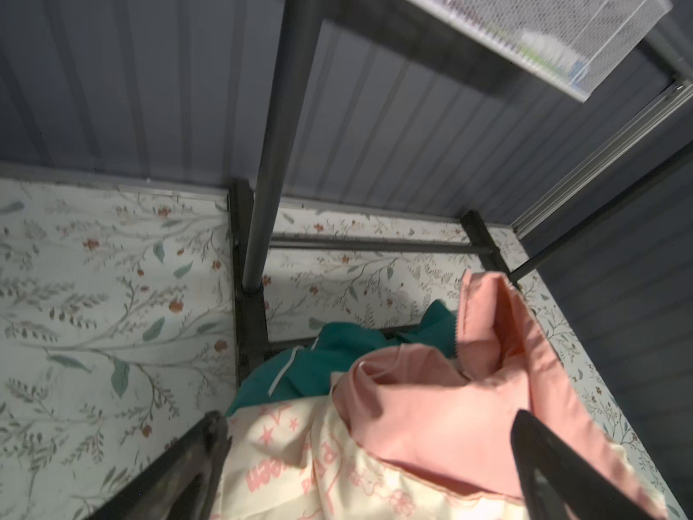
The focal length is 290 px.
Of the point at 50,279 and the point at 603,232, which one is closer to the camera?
the point at 50,279

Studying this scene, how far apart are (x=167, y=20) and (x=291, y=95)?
26.2 centimetres

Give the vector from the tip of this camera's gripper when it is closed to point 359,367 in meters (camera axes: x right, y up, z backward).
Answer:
(0.003, -0.019, -0.107)

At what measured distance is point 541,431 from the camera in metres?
0.078

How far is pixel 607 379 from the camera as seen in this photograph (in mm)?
664

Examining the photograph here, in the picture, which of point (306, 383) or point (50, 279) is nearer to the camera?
point (306, 383)

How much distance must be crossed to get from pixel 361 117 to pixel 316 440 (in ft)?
1.458

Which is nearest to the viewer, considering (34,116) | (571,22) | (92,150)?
(571,22)

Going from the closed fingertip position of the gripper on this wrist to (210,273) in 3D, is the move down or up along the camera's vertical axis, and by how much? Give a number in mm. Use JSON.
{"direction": "up", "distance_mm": 32}

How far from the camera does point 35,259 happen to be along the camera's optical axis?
0.358 meters

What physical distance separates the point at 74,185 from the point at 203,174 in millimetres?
160

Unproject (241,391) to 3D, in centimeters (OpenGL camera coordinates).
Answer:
(-9.2, -10.9, -26.4)

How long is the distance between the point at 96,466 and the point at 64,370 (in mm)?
97

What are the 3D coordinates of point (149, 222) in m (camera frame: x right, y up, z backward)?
(-0.276, 0.050, -0.432)

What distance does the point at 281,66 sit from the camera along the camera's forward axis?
0.602 feet

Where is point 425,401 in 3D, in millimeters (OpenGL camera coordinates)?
(49, -81, -176)

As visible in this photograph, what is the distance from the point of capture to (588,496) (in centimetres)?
5.9

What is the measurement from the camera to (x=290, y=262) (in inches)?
19.02

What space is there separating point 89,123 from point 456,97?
1.774 feet

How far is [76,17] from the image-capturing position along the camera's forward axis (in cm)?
32.2

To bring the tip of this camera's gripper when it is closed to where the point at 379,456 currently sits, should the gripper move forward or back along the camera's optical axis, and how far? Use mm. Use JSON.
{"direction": "forward", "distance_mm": 75}

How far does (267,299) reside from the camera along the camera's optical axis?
0.435 metres

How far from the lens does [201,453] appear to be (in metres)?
0.084

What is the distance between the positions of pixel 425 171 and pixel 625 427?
65.1 cm

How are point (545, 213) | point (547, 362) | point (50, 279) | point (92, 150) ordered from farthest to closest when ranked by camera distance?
point (545, 213), point (92, 150), point (50, 279), point (547, 362)

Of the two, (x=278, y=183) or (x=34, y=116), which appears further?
(x=34, y=116)

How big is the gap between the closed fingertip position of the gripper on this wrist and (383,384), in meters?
0.123
